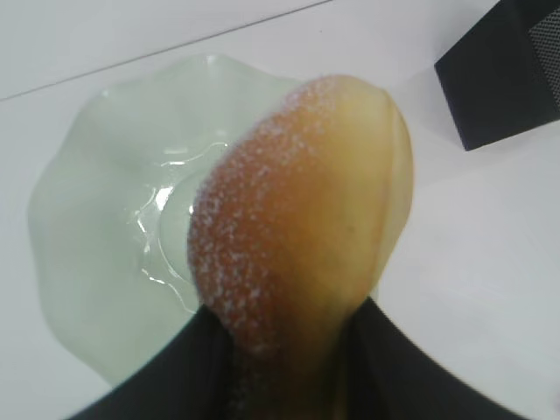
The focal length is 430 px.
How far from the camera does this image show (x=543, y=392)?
313 mm

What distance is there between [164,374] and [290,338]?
0.086 feet

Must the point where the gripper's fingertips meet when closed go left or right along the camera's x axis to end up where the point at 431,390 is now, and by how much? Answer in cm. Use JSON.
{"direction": "right", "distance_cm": 2.1}

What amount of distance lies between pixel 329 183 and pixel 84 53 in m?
0.295

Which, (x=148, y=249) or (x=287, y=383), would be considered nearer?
(x=287, y=383)

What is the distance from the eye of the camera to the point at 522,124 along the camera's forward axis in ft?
0.799

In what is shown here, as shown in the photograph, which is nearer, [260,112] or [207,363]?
[207,363]

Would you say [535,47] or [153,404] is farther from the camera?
[535,47]

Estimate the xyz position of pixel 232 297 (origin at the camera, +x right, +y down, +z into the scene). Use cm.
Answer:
(-1.0, 2.1, 9.0)

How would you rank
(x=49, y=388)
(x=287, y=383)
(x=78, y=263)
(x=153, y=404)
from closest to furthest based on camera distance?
1. (x=153, y=404)
2. (x=287, y=383)
3. (x=78, y=263)
4. (x=49, y=388)

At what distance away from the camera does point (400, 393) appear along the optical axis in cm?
6.8

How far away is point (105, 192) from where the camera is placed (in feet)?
0.963

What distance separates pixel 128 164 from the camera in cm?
29.9

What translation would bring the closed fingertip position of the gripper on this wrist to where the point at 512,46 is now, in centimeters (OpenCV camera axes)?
(11.8, -11.0, 10.6)

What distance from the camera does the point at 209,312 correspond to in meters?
0.096

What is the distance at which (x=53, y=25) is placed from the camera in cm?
32.3

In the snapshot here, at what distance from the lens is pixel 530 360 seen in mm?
314

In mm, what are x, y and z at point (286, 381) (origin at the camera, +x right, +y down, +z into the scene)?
(1, 38, 89)

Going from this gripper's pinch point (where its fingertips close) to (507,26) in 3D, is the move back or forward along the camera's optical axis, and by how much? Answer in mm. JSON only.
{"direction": "forward", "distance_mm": 106}

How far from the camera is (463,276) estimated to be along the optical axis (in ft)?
1.040

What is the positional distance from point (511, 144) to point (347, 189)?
0.913 ft

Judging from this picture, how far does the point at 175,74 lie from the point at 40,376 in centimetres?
23.1

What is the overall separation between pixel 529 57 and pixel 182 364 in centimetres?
22.5

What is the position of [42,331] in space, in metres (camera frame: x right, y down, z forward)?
(-0.169, 0.096, 0.308)

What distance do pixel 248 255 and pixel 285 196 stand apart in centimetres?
1.5

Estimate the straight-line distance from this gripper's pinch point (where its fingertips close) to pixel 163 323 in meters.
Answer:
0.212

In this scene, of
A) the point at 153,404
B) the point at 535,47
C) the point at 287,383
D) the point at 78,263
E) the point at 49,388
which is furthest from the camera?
the point at 49,388
